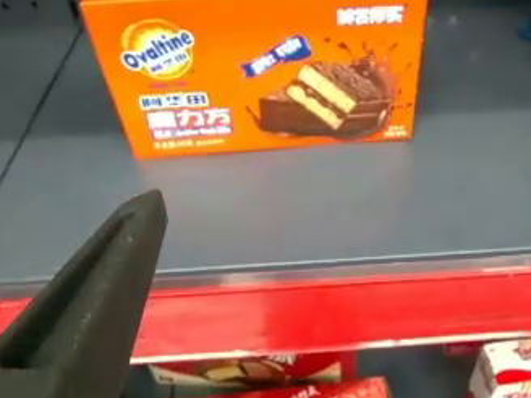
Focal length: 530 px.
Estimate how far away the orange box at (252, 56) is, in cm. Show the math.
Real span ≈ 17.2 cm
Opposite edges: (100, 65), (421, 48)
Span in pixels = √((421 - 100)² + (65 - 48)²) = 321 px
Depth = focal length × real span / span in pixels = 530 × 17.2 / 321 = 28.4 cm
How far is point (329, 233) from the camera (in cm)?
27.9
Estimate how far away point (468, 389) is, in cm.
60.1
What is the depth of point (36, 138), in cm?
34.5
